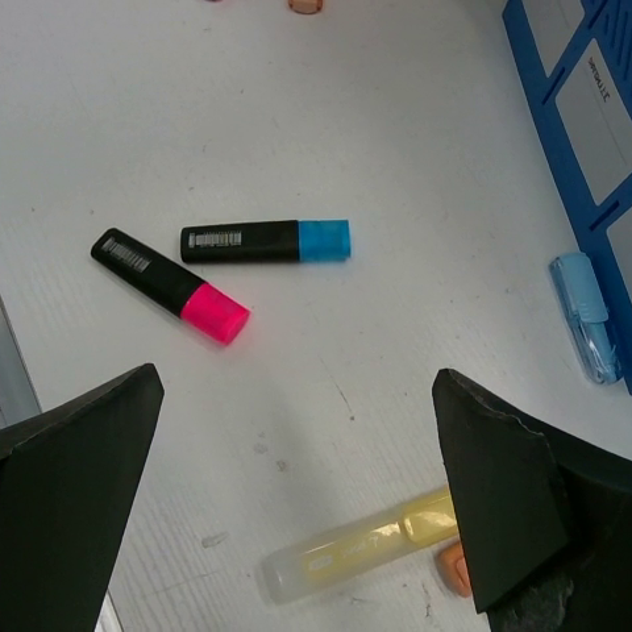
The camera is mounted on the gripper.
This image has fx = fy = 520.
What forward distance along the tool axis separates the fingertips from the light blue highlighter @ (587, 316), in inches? 4.8 inches
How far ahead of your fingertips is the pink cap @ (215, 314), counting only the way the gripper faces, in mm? 111 millimeters
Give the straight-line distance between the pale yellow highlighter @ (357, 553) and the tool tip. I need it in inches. 6.0 inches
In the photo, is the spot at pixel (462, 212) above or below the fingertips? above
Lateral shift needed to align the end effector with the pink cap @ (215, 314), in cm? left 5.4 centimeters
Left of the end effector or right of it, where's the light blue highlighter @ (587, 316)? right
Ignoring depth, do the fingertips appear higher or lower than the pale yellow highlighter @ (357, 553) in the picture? higher
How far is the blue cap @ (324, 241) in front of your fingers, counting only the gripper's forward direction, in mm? 160 millimeters
